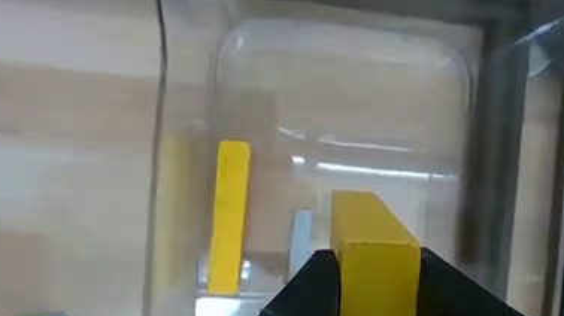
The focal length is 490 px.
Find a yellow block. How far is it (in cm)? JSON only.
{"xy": [375, 277], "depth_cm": 9.0}
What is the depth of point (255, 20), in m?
0.27
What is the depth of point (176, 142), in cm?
26.1
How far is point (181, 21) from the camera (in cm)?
26.0
